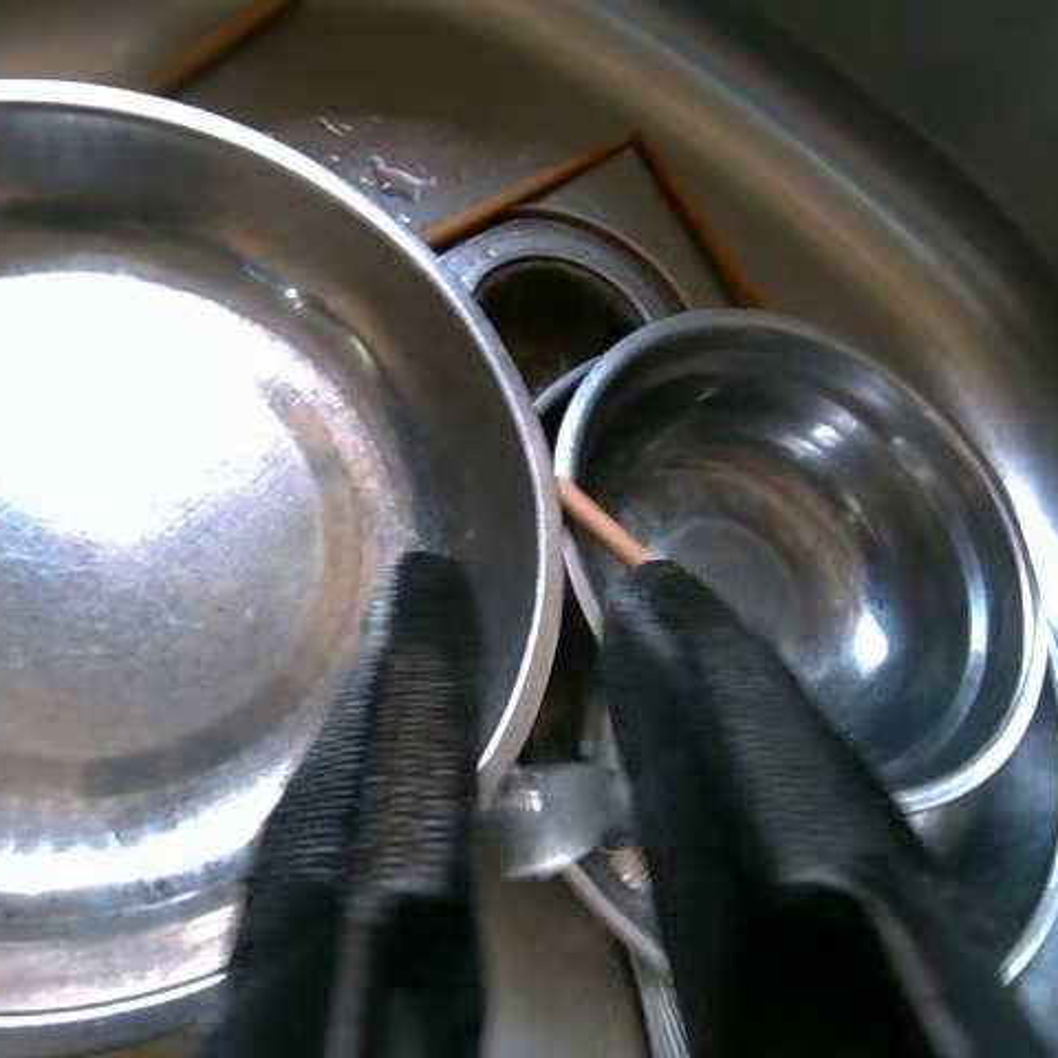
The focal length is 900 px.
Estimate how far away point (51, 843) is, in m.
0.171
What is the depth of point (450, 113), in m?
0.319
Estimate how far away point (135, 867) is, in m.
0.171
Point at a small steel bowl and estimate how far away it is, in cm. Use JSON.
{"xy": [746, 441], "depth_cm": 28.2}
